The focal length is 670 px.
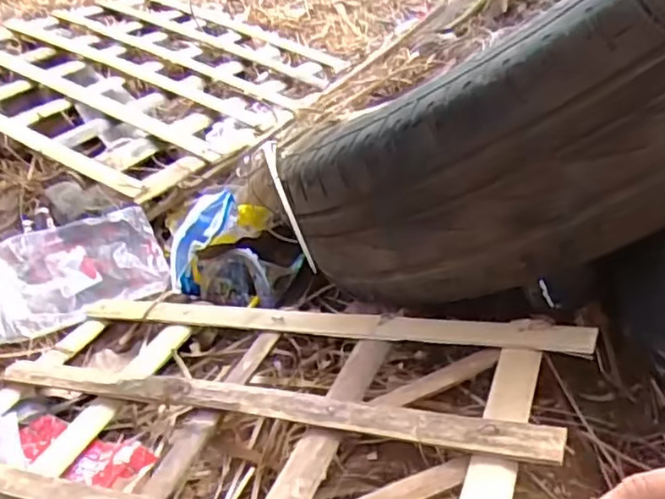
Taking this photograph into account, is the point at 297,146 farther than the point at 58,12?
No

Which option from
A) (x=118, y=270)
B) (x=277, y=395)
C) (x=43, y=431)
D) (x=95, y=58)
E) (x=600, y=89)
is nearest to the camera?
(x=600, y=89)

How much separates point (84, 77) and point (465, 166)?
782 mm

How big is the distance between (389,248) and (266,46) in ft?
2.406

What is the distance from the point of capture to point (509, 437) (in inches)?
17.88

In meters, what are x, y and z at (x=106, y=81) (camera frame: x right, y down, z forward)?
(-0.352, -0.261, 1.047)

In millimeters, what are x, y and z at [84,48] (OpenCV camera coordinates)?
(-400, -325, 1091)

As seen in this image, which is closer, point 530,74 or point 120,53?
point 530,74

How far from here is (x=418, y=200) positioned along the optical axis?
0.522 meters

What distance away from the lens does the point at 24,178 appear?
36.99 inches

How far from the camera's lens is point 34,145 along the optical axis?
852 mm

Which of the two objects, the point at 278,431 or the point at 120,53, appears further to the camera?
the point at 120,53

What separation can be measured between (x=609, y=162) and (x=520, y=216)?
0.073 metres

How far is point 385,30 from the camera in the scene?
139.8cm

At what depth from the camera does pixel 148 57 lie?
1.079 m

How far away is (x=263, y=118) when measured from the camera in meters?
1.002

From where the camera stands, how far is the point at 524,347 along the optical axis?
541mm

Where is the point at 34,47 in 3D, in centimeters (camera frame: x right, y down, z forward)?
(-47.7, -32.3, 108.2)

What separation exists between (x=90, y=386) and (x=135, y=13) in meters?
0.857

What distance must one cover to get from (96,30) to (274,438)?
0.874 m

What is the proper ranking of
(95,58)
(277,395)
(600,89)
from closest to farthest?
(600,89)
(277,395)
(95,58)

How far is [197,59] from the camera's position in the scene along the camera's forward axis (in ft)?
3.648

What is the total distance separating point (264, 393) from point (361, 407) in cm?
8.6
